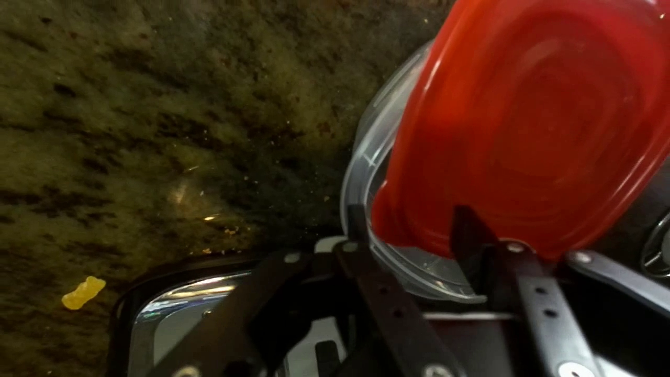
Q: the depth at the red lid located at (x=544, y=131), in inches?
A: approx. 7.4 in
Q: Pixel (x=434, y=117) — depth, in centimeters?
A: approx. 16.3 cm
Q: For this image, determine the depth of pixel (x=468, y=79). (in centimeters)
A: approx. 16.0 cm
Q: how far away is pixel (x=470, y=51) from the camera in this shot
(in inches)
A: approx. 6.0 in
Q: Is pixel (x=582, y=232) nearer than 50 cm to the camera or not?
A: yes
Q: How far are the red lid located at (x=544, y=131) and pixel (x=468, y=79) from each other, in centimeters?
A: approx. 5.7 cm
